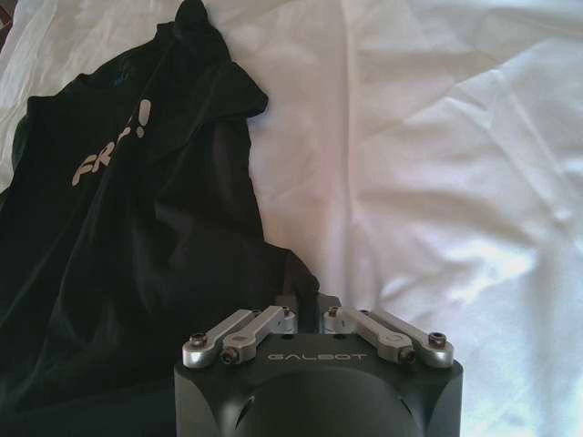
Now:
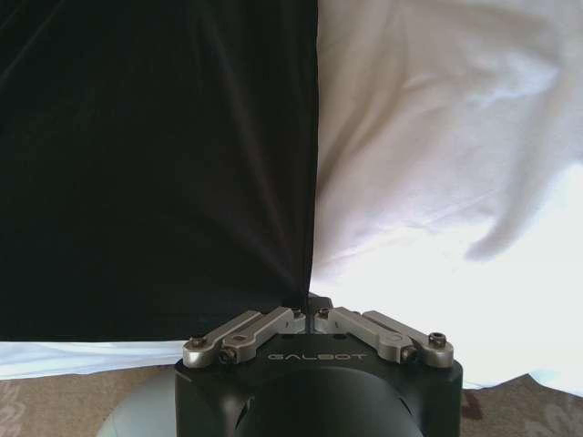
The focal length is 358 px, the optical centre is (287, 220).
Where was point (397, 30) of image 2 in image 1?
[359, 233]
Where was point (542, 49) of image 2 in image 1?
[506, 234]
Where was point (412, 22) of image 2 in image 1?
[370, 223]
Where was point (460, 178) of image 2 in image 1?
[471, 393]
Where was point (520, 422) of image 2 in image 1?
out of view
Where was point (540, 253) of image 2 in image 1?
out of view
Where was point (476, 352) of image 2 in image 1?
out of view
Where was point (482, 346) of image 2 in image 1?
out of view
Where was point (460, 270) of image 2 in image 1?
out of view
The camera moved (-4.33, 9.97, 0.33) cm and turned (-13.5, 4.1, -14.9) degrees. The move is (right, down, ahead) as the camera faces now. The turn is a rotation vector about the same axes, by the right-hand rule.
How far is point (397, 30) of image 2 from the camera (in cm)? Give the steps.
Match in image 1: (359, 233)
Lens distortion: small
Without the rotation = (359, 233) rotated by (13.5, -4.1, 14.9) degrees = (339, 164)
Disparity in y = 164 - 30 = 134 px
Pixels from centre = 164 - 220 = -56 px
Depth = (focal length * move down - pixels from centre * move ahead) / disparity = (358 * 9.97 - (-56) * 0.33) / 134 = (3569.26 - (-18.48)) / 134 = 3587.74 / 134 = 26.8 cm
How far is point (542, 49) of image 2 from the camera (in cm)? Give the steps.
Match in image 1: (506, 234)
Lens distortion: small
Without the rotation = (506, 234) rotated by (13.5, -4.1, 14.9) degrees = (473, 202)
Disparity in y = 202 - 49 = 153 px
Pixels from centre = 202 - 220 = -18 px
Depth = (focal length * move down - pixels from centre * move ahead) / disparity = (358 * 9.97 - (-18) * 0.33) / 153 = (3569.26 - (-5.94)) / 153 = 3575.2 / 153 = 23.4 cm
